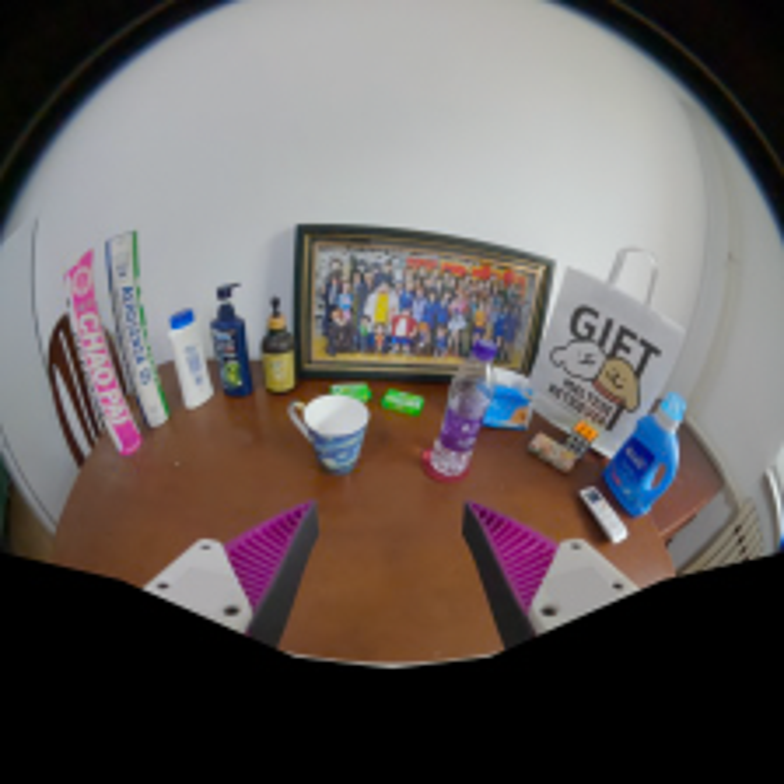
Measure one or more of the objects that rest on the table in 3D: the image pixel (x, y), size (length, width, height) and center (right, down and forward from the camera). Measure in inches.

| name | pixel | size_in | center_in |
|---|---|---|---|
| blue and white mug | [334, 425] | [8.2, 3.8, 4.4] | [-4.5, 1.8, 19.9] |

